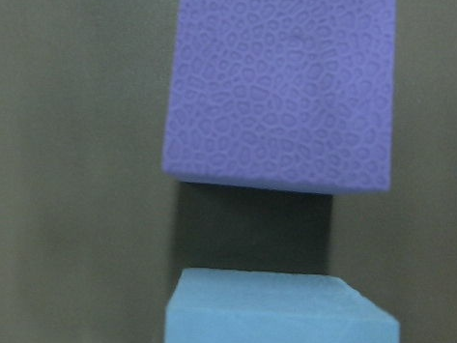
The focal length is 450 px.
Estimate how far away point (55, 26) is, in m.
0.19
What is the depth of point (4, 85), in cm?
18.3
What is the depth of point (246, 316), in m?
0.11
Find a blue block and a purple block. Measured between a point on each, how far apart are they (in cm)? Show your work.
Blue block: pixel (278, 322), depth ≈ 11.3 cm
Purple block: pixel (283, 78), depth ≈ 12.0 cm
Gap across the image ≈ 6.3 cm
Depth gap = 12.0 - 11.3 = 0.7 cm
Total distance = √(gap across the image² + depth gap²) = √(6.3² + 0.7²) = 6.3 cm
